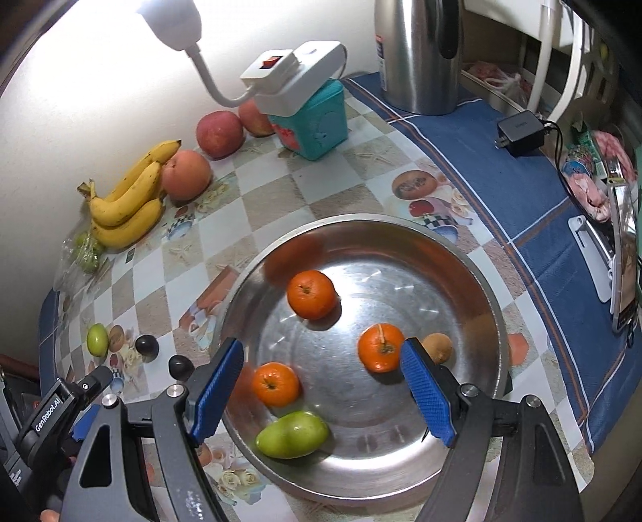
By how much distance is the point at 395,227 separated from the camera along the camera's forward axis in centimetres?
19.4

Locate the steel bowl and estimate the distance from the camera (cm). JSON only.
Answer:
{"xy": [474, 281], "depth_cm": 16.4}

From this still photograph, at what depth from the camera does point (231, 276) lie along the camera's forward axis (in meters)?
0.25

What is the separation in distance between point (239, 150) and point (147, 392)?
0.36m

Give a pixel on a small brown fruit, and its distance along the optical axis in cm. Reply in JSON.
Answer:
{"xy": [437, 347], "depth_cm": 16.2}

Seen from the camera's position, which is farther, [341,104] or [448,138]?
[448,138]

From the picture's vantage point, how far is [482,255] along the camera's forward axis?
7.73 inches

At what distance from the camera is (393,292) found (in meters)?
0.21

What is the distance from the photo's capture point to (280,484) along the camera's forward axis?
0.14 m

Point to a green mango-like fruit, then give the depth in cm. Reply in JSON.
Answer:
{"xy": [292, 434], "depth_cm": 15.0}

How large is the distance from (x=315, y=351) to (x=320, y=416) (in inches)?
2.25

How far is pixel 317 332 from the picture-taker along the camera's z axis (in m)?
0.21

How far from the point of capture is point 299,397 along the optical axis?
19.2cm

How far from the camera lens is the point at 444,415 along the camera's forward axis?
61 millimetres

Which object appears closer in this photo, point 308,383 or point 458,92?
point 308,383

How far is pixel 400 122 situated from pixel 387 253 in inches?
8.39

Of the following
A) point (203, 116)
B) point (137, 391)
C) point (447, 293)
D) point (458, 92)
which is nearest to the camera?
point (447, 293)

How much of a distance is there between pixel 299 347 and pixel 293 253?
3.21 inches

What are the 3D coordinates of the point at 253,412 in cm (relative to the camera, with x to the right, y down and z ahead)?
(-5.7, 11.7, 18.4)

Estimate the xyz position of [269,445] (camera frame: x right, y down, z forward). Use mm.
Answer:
(-37, 125, 149)
